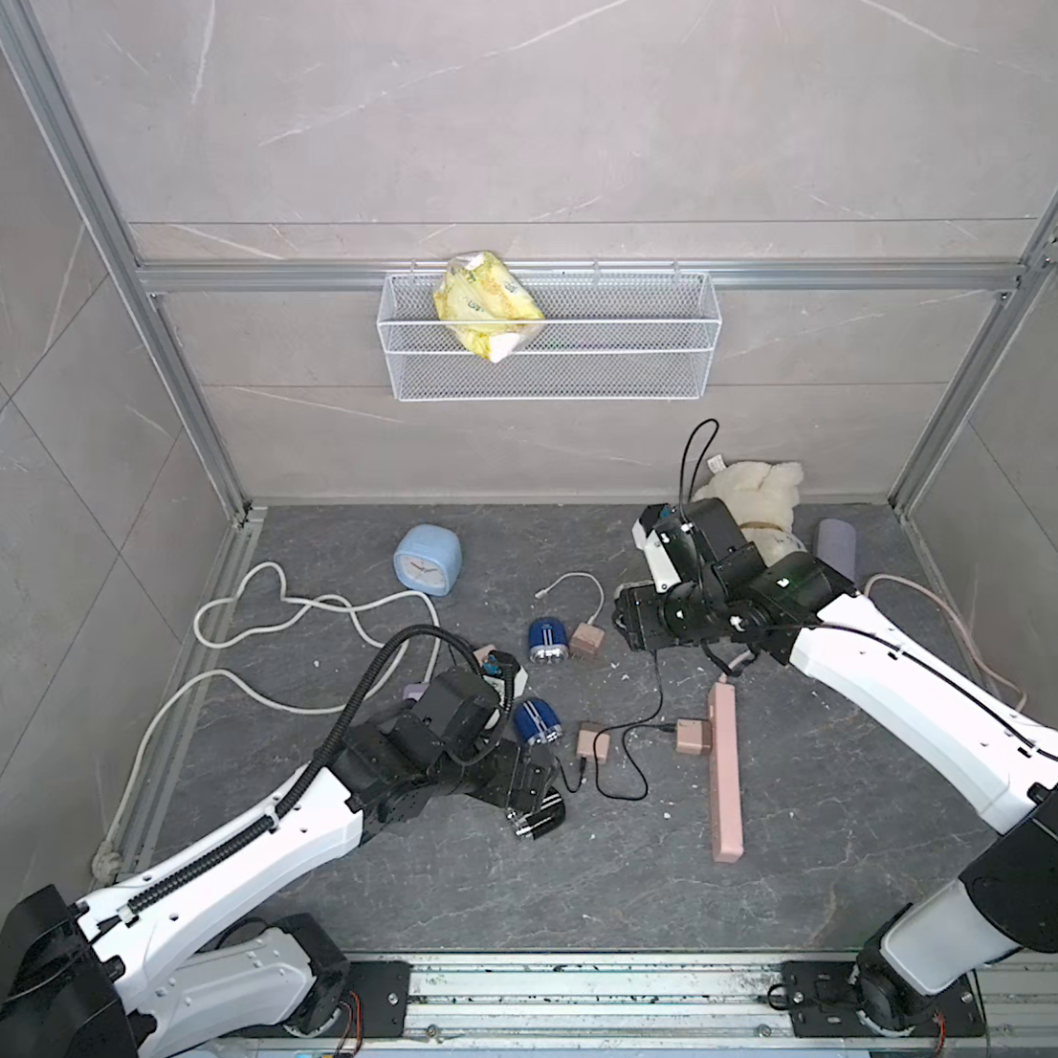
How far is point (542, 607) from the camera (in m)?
1.09
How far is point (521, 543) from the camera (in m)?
1.18
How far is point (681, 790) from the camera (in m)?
0.91
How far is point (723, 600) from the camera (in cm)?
58.5
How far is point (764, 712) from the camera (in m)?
0.98
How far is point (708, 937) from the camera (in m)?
0.80
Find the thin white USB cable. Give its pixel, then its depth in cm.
(542, 592), 109.2 cm
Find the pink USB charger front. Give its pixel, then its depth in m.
(586, 638), 1.025 m
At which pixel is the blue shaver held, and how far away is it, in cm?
(549, 640), 101.3 cm
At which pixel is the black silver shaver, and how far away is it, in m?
(552, 810), 0.858 m
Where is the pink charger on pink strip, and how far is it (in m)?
(694, 737), 0.927 m
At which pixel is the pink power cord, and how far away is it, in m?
(878, 576), 1.096 m
